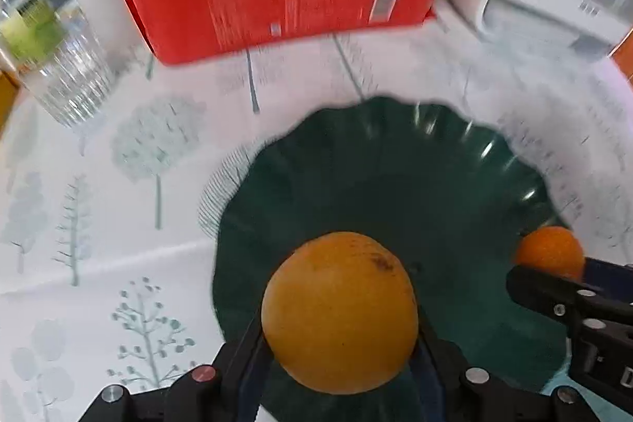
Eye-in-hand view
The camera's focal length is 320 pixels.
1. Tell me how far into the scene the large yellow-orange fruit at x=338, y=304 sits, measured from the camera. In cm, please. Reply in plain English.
The depth of the large yellow-orange fruit at x=338, y=304 is 8cm.
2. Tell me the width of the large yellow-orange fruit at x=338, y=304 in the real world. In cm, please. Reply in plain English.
Edge to edge, the large yellow-orange fruit at x=338, y=304 spans 5cm.
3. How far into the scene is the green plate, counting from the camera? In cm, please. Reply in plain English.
The green plate lies at roughly 21cm from the camera.
